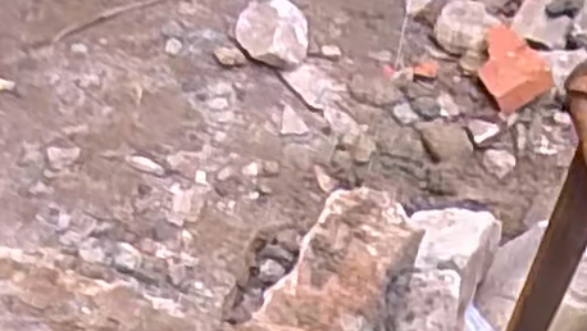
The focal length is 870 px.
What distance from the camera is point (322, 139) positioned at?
1.050 meters

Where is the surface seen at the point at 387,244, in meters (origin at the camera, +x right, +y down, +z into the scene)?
(0.094, 0.078, 0.866)

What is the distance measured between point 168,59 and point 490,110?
412mm

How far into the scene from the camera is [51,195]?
949mm

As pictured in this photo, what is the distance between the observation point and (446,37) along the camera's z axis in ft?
3.818

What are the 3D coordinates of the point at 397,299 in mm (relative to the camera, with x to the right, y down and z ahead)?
(105, 135, 879)

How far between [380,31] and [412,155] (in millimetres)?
220

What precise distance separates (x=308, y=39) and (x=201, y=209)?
30.7 cm

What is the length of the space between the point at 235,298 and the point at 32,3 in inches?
19.67

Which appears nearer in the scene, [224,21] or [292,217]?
[292,217]

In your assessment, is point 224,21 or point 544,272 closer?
point 544,272

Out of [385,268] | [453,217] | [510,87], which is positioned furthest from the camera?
[510,87]

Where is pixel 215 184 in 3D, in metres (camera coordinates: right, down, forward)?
(-0.088, 0.021, 0.990)

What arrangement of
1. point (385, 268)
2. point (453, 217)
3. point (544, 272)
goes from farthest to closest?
point (453, 217) → point (385, 268) → point (544, 272)

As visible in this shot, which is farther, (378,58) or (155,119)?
(378,58)

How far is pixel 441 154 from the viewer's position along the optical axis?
1.055 meters

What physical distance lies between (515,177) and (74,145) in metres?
0.519

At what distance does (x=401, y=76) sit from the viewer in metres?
1.113

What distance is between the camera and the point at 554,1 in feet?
3.802

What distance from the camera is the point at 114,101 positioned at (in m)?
1.035

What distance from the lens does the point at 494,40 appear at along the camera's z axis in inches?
43.96

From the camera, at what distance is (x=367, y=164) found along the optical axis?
102.3 cm

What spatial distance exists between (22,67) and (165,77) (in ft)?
0.568
